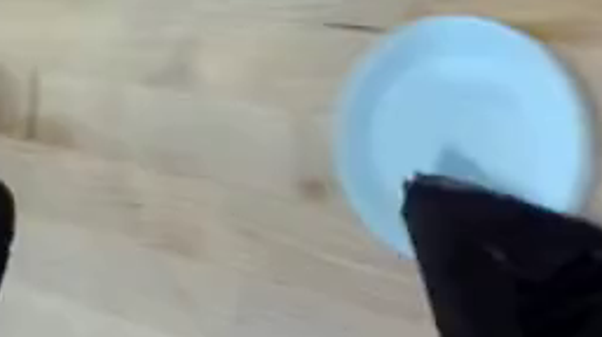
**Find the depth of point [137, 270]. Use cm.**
about 48.9 centimetres

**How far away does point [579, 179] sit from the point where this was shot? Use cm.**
about 37.6 centimetres

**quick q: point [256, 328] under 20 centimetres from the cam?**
no

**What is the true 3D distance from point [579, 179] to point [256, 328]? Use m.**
about 0.179 metres

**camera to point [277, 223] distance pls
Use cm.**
about 44.8 centimetres

